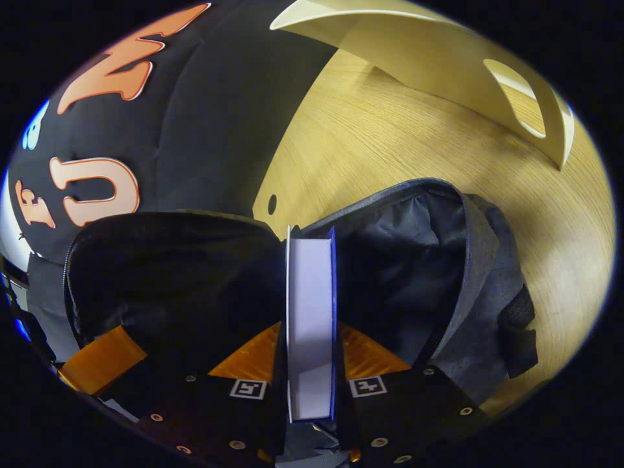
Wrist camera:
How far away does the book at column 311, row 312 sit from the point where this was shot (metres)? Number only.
0.129
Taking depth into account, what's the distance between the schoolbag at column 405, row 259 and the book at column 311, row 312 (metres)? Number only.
0.098
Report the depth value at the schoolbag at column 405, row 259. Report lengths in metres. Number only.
0.170
